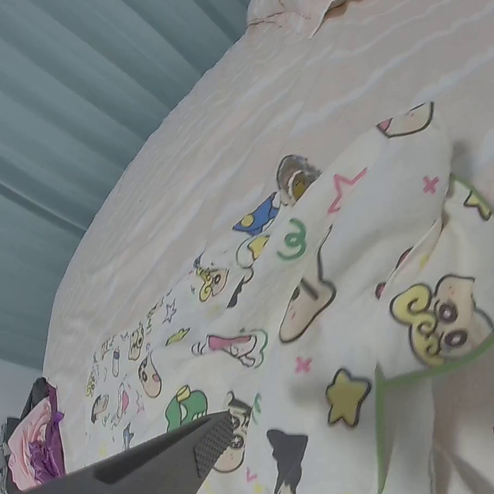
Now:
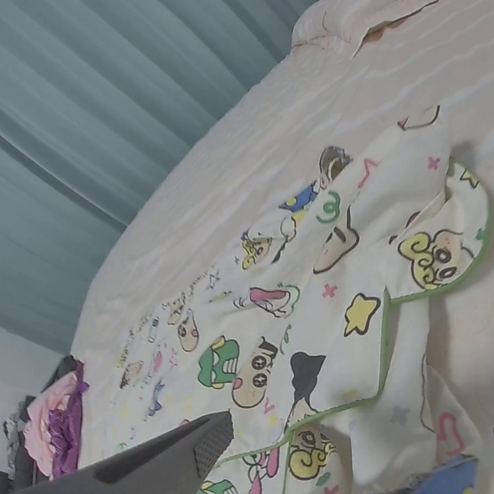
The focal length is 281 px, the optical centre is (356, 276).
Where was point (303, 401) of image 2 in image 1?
[289, 489]
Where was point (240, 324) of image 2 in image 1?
[204, 371]
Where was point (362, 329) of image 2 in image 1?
[351, 421]
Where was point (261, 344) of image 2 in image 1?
[231, 401]
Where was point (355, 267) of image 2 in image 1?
[334, 331]
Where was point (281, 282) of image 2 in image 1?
[243, 327]
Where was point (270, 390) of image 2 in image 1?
[249, 457]
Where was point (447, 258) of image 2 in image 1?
[452, 316]
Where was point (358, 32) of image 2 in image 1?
[319, 7]
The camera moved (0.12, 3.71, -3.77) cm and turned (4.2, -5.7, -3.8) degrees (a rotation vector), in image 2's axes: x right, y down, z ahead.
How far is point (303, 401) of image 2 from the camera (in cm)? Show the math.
Same point in image 1: (289, 489)
Lens distortion: too large to triangulate
Estimated depth ~ 13.7 cm
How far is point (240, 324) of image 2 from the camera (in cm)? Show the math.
Same point in image 1: (204, 371)
Lens distortion: too large to triangulate
Estimated depth ~ 22.9 cm
